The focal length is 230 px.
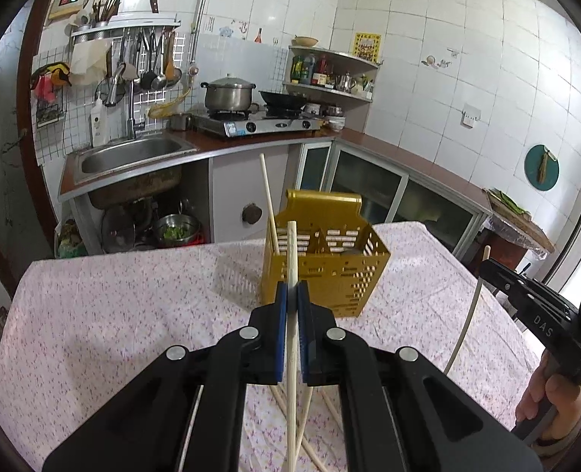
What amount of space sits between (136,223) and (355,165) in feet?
4.488

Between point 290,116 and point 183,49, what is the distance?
0.792 meters

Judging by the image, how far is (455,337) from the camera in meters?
0.313

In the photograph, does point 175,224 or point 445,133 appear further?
point 445,133

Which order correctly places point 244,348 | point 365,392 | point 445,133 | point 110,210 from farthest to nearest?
1. point 445,133
2. point 110,210
3. point 244,348
4. point 365,392

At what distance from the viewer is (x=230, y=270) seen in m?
0.385

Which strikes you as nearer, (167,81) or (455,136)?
(167,81)

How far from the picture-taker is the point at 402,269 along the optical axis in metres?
0.454

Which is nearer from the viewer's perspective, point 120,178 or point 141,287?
point 141,287

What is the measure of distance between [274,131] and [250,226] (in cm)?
56.6

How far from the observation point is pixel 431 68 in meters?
1.192

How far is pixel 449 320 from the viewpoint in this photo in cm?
34.4

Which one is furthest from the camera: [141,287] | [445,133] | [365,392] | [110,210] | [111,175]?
[445,133]

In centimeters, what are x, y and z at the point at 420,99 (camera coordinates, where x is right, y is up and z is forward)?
(101.3, 105.1, 138.1)

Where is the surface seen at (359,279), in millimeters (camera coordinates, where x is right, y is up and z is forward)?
(91, -58, 297)

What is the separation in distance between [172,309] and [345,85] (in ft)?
6.031

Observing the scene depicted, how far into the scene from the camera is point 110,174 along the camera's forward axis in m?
0.583

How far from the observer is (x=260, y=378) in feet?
0.218

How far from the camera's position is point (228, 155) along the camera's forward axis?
0.983 meters

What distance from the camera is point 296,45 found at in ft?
4.476

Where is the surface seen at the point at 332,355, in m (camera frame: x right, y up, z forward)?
(0.014, -0.041, 0.072)

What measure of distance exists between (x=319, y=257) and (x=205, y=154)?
0.756 m

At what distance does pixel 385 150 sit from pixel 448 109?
0.675 m
